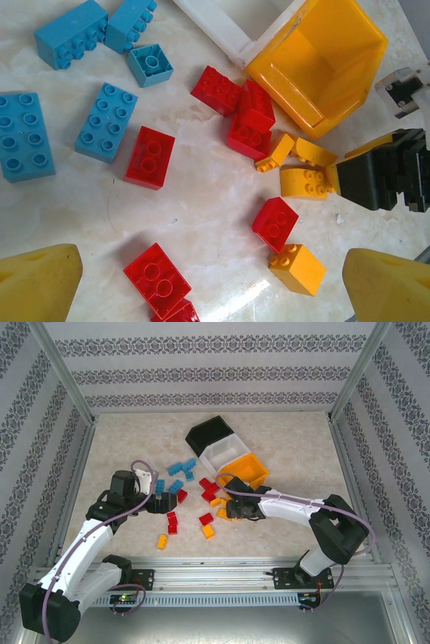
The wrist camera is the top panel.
The blue bricks at (104, 121) lies at roughly 22.3 cm from the camera.
The lateral correction needed for the red brick at (158, 278) is to the left.
In this image, the orange-yellow bin at (362, 40) sits on the gripper's right.
The lateral move that lines the hand up with the blue bricks at (104, 121) is 9.2 cm left.
To be level with the orange-yellow bin at (362, 40), the gripper must still advance 33.3 cm.
